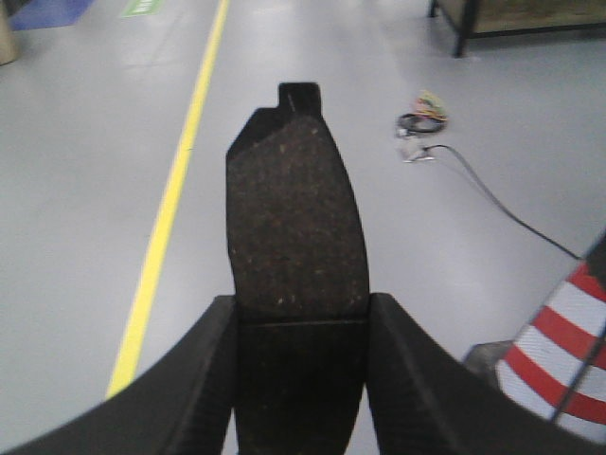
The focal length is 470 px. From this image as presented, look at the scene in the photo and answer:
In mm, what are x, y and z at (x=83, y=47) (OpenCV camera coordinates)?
(-1397, -1051, 3002)

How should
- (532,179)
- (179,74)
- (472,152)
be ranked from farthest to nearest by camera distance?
(179,74) → (472,152) → (532,179)

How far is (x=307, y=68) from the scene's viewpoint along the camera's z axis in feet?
8.414

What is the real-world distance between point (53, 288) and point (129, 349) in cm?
38.0

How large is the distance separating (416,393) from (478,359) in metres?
1.175

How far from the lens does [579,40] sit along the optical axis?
2597mm

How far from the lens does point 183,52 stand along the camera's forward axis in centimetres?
283.6

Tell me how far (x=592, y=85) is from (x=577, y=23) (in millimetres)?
460

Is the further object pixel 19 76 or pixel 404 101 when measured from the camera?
pixel 19 76

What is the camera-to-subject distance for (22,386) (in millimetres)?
1218

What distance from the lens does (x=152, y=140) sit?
2.090 metres

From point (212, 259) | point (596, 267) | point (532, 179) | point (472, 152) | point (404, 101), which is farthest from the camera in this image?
point (404, 101)

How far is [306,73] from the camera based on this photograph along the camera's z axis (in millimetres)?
2515

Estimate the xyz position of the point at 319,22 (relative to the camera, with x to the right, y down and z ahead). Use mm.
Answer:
(109, -1251, 3085)

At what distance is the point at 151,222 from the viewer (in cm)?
167.2

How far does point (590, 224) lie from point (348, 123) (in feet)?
3.357

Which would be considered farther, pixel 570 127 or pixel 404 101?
pixel 404 101

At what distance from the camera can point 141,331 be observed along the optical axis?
1.325 metres

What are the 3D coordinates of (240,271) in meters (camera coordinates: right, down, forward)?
(-0.016, 0.015, 0.121)

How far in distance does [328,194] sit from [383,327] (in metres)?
0.039

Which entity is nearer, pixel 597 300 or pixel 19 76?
pixel 597 300

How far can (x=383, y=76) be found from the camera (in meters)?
2.428

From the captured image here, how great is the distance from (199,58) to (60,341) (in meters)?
1.923
